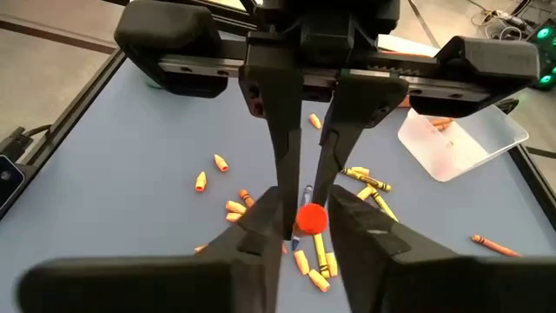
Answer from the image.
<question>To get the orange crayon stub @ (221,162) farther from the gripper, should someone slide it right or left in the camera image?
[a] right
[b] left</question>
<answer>[b]</answer>
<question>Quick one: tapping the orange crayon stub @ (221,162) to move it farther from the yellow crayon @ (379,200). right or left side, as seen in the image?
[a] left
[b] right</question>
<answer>[b]</answer>
